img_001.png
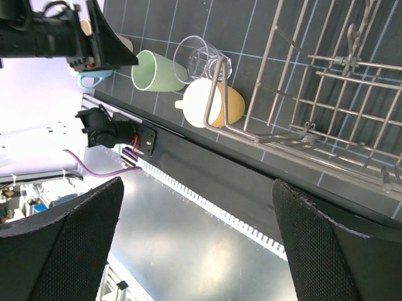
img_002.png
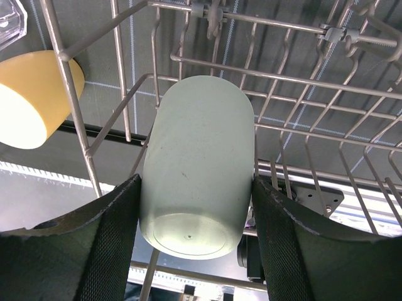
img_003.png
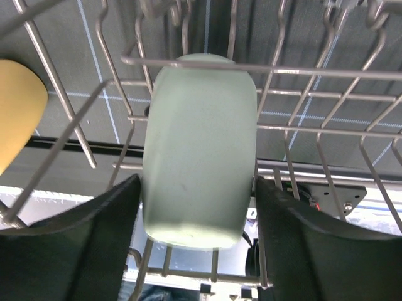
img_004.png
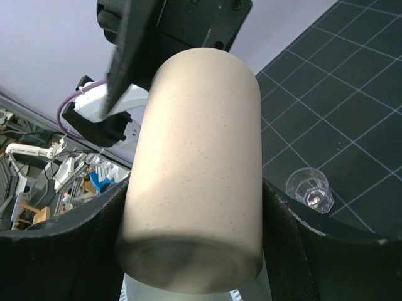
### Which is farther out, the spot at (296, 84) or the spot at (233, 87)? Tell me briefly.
The farther one is the spot at (296, 84).

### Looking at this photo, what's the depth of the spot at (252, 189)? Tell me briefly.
Maybe 106 mm.

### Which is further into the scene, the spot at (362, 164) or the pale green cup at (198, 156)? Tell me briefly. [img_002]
The spot at (362, 164) sits farther back.

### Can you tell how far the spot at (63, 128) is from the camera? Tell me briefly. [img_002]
That's 380 mm.

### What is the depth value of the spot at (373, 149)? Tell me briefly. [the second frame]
It's about 316 mm away.

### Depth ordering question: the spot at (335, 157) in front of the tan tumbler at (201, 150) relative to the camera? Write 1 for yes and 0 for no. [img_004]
0

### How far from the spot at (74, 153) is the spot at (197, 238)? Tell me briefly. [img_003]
Just about 273 mm.

